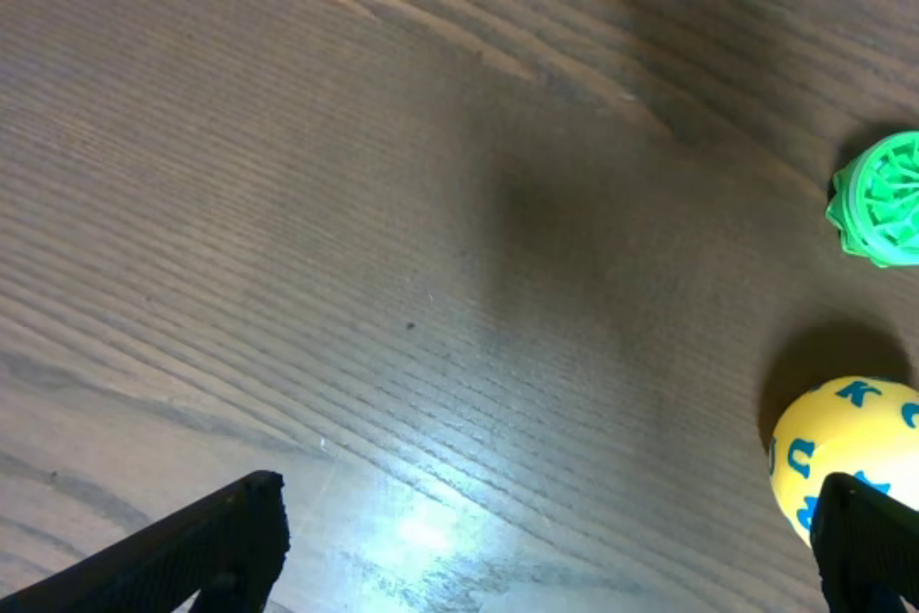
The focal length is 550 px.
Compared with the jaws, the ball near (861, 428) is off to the right.
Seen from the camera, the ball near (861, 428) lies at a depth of eighteen centimetres.
